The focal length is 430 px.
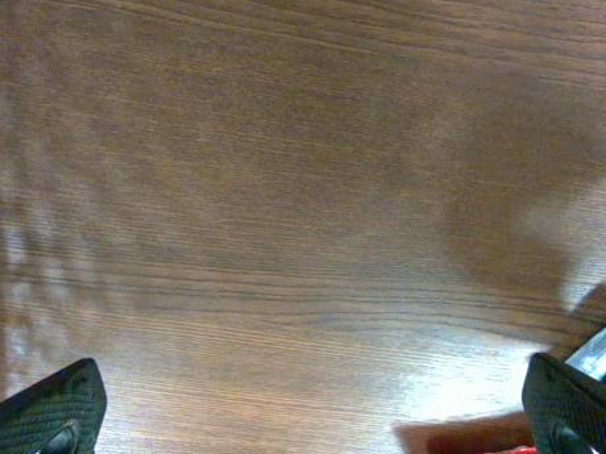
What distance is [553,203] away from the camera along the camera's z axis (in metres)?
0.252

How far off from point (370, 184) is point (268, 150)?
63mm

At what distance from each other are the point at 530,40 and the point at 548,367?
8.18 inches

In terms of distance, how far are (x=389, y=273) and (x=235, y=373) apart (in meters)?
0.123

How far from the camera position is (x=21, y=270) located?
0.269 metres

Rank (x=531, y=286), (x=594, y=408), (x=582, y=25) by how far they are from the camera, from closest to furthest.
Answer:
(x=594, y=408), (x=582, y=25), (x=531, y=286)

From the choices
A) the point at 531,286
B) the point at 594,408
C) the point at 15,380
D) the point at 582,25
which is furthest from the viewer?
the point at 15,380

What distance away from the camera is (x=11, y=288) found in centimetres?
27.3

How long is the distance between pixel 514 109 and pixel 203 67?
17.6 cm

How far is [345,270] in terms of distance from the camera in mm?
266

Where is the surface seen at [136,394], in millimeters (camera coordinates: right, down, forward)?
(-113, 114, 293)

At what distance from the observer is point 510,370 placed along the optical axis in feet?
0.932

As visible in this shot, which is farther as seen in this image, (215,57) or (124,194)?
(124,194)

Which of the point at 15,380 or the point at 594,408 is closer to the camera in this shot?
the point at 594,408

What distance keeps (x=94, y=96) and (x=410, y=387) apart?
10.51 inches

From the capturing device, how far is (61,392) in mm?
81

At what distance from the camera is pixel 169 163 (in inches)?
9.83

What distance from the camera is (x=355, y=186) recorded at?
0.825 ft

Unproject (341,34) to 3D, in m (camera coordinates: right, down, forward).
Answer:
(0.021, -0.103, 0.229)

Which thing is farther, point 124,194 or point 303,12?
point 124,194

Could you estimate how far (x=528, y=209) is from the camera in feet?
0.832

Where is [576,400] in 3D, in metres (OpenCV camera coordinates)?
(0.050, 0.032, 0.075)

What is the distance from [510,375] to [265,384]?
0.548 ft
